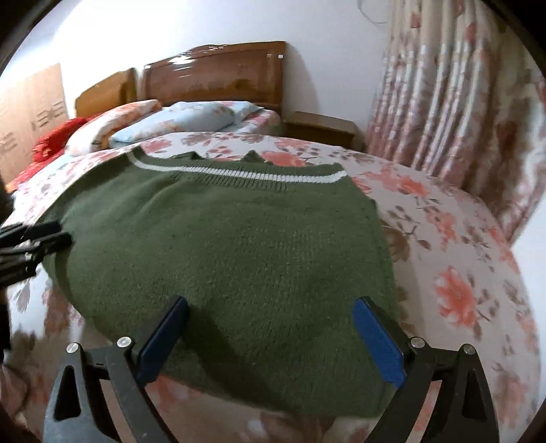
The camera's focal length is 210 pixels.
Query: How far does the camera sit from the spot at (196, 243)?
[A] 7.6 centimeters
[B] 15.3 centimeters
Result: [B]
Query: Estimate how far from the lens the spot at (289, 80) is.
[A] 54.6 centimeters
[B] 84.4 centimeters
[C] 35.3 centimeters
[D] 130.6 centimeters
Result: [D]
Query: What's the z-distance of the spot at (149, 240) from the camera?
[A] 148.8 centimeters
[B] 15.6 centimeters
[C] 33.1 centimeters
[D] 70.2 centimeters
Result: [B]
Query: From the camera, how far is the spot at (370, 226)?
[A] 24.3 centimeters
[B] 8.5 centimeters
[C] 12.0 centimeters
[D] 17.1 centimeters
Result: [D]
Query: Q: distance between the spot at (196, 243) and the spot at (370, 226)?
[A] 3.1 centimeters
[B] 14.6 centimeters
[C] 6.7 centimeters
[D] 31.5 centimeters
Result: [B]
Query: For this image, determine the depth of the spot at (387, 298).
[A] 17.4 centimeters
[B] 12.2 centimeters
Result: [B]
